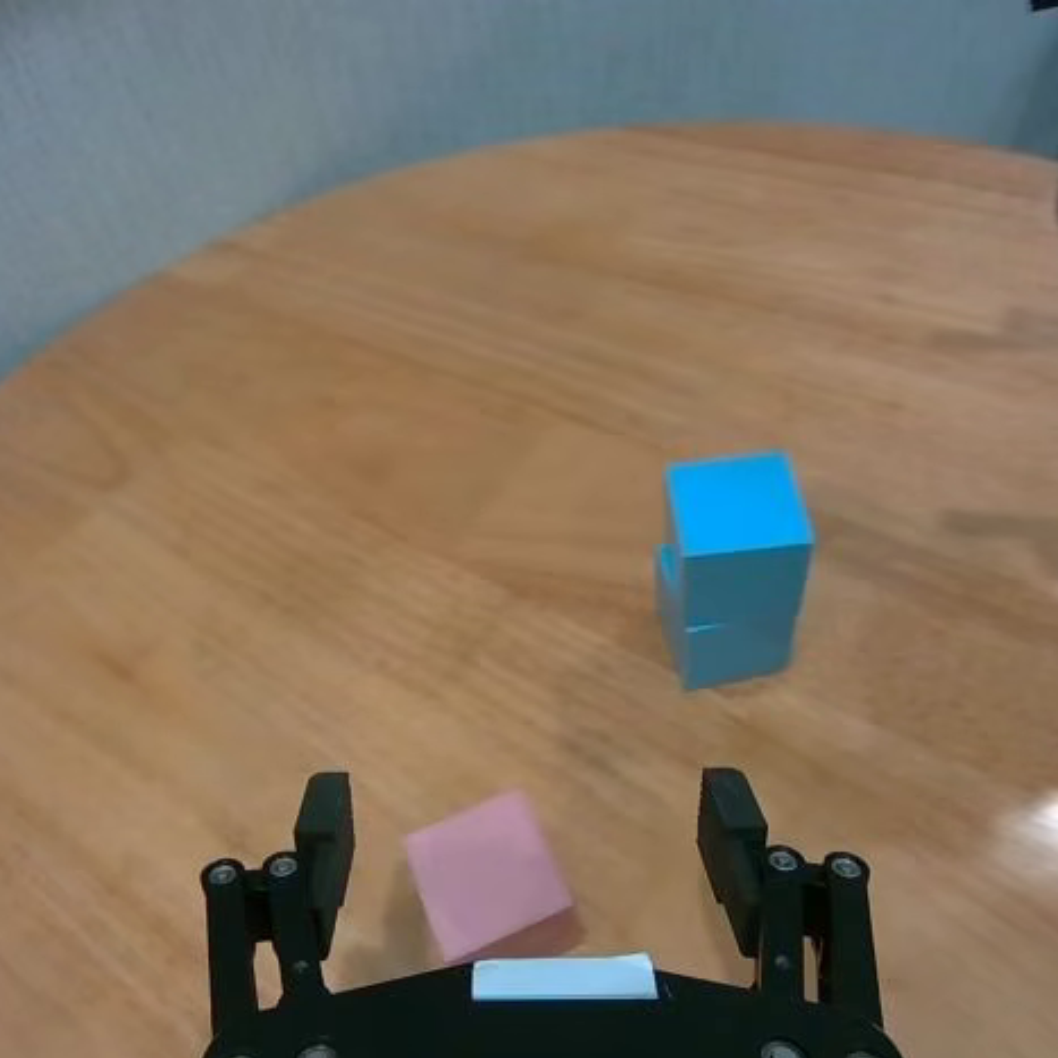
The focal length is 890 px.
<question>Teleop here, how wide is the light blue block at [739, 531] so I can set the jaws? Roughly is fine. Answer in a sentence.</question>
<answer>The light blue block at [739, 531] measures 0.03 m across.</answer>
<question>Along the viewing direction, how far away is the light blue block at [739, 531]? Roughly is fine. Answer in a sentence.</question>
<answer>The light blue block at [739, 531] is at a depth of 0.21 m.</answer>
